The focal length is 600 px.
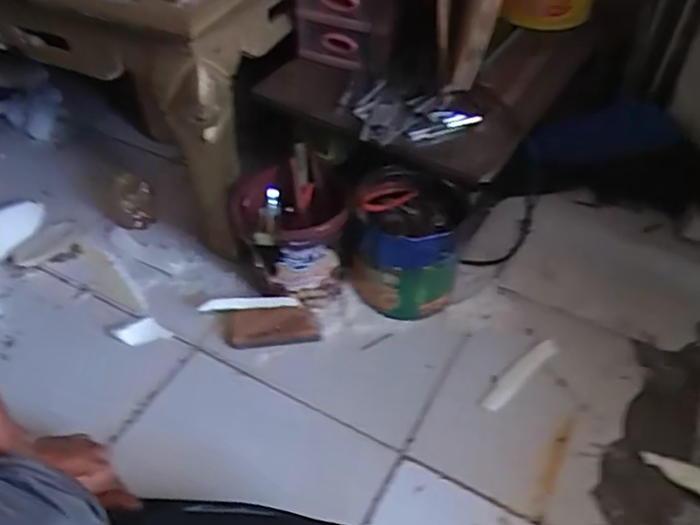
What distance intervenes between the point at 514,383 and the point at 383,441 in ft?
0.59

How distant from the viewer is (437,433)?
2.288ft

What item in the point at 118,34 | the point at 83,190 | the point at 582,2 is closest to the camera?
the point at 118,34

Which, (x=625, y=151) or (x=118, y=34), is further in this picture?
(x=625, y=151)

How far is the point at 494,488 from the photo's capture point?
2.146 ft

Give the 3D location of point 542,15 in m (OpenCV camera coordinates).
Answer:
(0.275, -0.352, 0.861)

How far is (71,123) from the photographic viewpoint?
1.10 meters

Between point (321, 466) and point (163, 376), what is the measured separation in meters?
0.23

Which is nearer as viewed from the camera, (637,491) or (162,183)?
(637,491)

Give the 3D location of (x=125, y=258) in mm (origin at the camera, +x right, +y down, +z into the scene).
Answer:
(-325, -7, 872)

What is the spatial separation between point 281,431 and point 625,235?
59.3 centimetres

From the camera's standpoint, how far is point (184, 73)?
64.8 centimetres

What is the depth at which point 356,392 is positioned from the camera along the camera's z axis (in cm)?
73.7

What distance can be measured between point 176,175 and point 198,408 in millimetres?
442

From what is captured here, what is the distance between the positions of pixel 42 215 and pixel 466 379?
0.68m

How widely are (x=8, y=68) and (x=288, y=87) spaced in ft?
2.27

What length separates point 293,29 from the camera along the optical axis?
77.2 cm

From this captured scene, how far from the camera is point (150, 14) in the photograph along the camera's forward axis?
618mm

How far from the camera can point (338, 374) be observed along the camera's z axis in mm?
756

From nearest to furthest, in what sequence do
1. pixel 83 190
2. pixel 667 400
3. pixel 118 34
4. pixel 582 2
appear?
pixel 118 34
pixel 667 400
pixel 582 2
pixel 83 190

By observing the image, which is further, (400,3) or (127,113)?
(127,113)

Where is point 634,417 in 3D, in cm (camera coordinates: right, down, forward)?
(33.7, 18.3, 71.2)

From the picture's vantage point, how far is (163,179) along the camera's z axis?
1.01 metres
